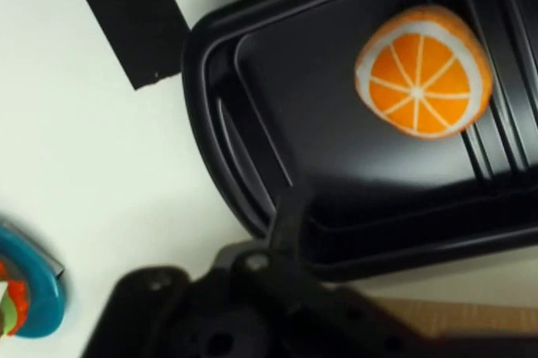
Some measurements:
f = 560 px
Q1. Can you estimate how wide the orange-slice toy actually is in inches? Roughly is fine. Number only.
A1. 2

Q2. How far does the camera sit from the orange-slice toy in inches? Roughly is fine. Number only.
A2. 9

